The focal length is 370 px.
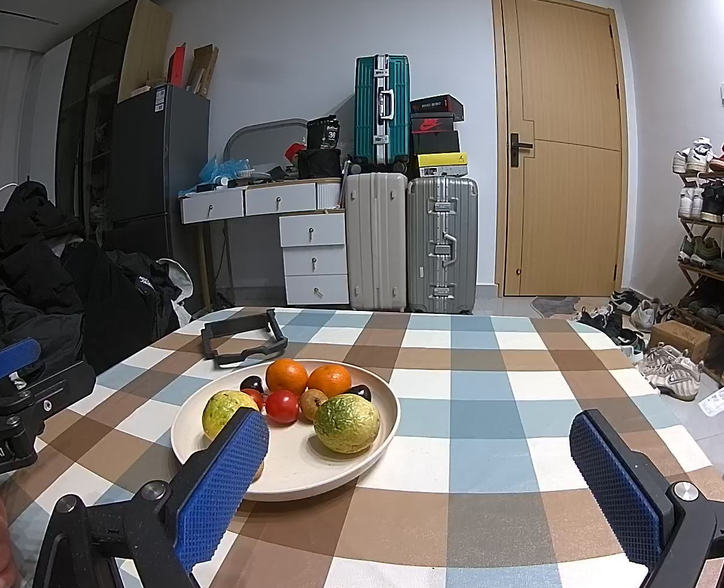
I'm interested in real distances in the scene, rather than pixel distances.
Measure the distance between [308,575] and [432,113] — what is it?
7.277ft

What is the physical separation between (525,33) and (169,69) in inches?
104.85

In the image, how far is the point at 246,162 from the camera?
7.532ft

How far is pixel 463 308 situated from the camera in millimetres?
2039

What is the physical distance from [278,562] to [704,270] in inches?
72.90

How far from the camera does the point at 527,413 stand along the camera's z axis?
0.32 meters

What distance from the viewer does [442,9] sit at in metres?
2.01

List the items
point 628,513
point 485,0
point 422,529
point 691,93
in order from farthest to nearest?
1. point 485,0
2. point 691,93
3. point 422,529
4. point 628,513

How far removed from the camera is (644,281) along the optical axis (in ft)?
6.43

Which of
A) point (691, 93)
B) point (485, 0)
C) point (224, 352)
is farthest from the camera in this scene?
point (485, 0)

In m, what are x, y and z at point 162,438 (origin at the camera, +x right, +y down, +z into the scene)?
(-0.204, 0.137, 0.304)

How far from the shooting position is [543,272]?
8.016 feet

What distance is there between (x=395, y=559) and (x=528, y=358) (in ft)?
1.13

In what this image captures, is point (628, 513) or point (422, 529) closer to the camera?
point (628, 513)

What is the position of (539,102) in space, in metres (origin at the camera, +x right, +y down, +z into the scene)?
(1.196, -1.387, 2.112)

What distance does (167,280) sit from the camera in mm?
1102

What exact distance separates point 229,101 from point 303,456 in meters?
2.79

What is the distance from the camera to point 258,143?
2.35m

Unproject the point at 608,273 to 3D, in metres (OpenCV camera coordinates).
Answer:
(1.883, -0.179, 2.353)

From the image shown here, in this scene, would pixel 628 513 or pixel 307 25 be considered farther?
pixel 307 25

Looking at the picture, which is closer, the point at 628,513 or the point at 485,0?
the point at 628,513

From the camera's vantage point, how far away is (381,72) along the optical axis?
1822 millimetres

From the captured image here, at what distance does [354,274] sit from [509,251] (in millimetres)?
1145
